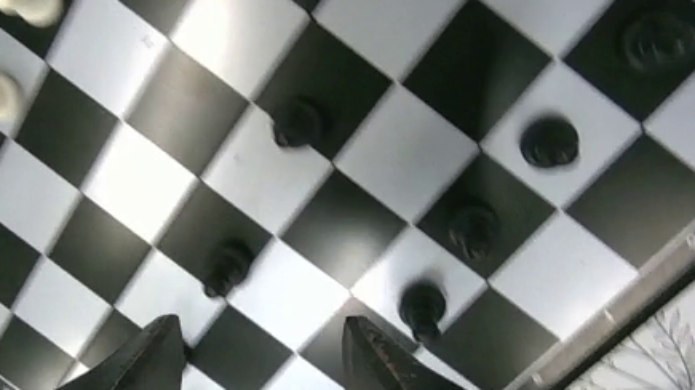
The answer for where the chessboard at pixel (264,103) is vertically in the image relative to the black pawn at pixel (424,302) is up.
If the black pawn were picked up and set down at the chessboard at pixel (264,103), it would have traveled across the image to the left.
